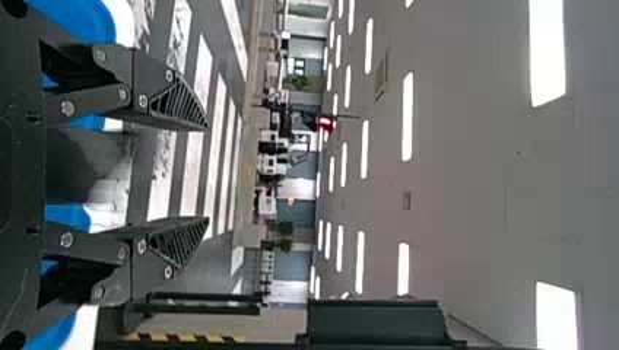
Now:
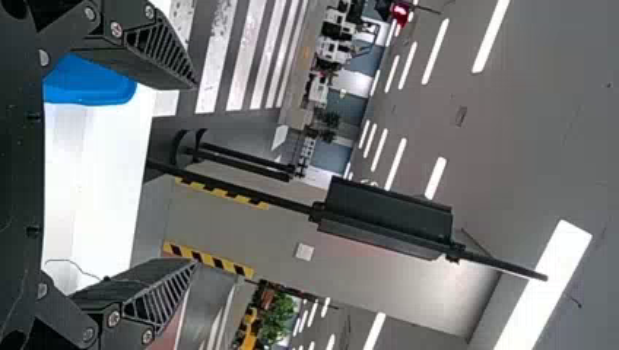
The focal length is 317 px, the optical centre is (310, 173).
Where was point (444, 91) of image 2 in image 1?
[384, 180]
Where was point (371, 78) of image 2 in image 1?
[313, 180]
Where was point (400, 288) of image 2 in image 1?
out of view
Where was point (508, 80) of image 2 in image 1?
[436, 162]
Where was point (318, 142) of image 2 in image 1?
[277, 253]
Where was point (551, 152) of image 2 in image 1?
[499, 218]
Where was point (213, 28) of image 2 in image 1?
[154, 171]
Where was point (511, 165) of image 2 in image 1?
[469, 237]
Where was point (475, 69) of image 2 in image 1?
[404, 157]
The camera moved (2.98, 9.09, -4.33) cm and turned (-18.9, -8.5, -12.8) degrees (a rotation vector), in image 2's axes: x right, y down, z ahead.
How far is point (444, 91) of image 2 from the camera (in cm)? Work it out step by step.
Match in image 1: (384, 180)
Lens distortion: small
Without the rotation = (384, 180) rotated by (18.9, 8.5, 12.8) degrees = (449, 95)
Shift in x = 449 - 444 = 5 px, too small to triangulate
Depth ≈ 482.7 cm
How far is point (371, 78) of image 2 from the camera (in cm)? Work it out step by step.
Match in image 1: (313, 180)
Lens distortion: small
Without the rotation = (313, 180) rotated by (18.9, 8.5, 12.8) degrees = (372, 78)
Shift in x = 372 - 371 = 1 px, too small to triangulate
Depth ≈ 947.8 cm
